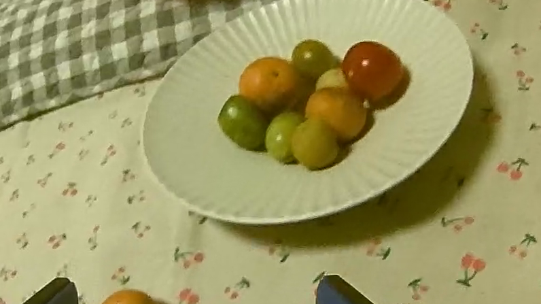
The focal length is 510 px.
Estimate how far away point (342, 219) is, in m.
0.271
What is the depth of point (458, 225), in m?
0.237
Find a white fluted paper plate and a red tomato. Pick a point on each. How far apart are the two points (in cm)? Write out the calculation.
White fluted paper plate: at (229, 183), depth ≈ 29.2 cm
Red tomato: at (372, 69), depth ≈ 28.5 cm
Gap in the image plane ≈ 10.8 cm
Depth gap = 29.2 − 28.5 = 0.7 cm
Distance = √(gap in the image plane² + depth gap²) = √(10.8² + 0.7²) = 10.8 cm
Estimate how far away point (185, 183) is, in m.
0.290
